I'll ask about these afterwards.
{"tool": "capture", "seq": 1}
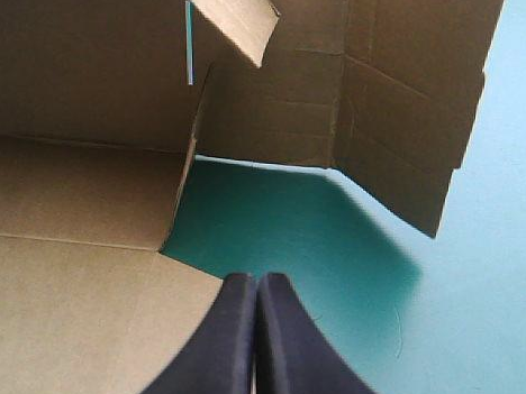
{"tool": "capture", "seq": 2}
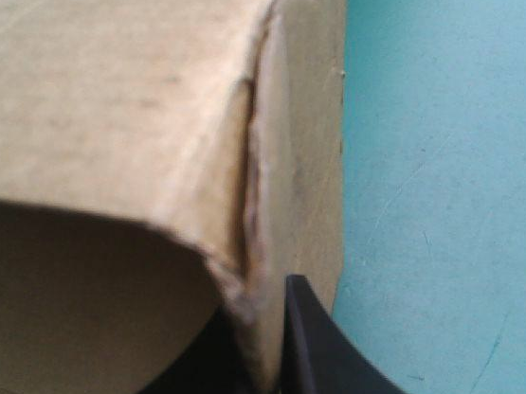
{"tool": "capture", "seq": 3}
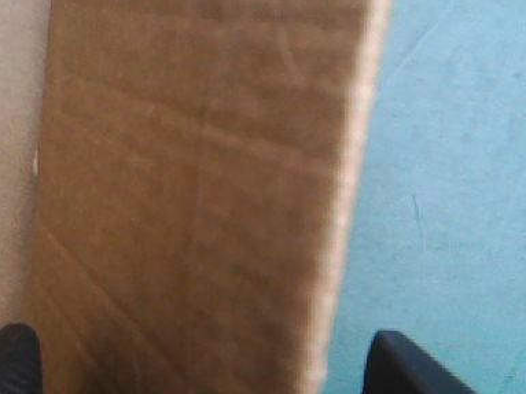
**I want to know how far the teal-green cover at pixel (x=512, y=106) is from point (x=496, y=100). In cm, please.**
I'd say 0.4 cm.

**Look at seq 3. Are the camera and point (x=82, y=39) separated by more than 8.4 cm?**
yes

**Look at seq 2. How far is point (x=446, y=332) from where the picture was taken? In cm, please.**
Roughly 20.8 cm from the viewpoint.

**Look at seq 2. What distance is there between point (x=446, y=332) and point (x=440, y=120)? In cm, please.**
Around 11.6 cm, point to point.

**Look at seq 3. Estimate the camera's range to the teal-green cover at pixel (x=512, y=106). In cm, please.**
About 17.8 cm.

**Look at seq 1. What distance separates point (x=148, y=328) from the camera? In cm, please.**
About 29.9 cm from the camera.

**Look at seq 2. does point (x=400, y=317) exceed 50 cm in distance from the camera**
no

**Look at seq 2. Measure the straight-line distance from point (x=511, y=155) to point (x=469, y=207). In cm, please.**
3.7 cm

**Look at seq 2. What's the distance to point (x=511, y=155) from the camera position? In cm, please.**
Estimated at 24.2 cm.

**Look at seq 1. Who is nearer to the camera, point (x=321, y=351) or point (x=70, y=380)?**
Point (x=321, y=351) is nearer the lens.

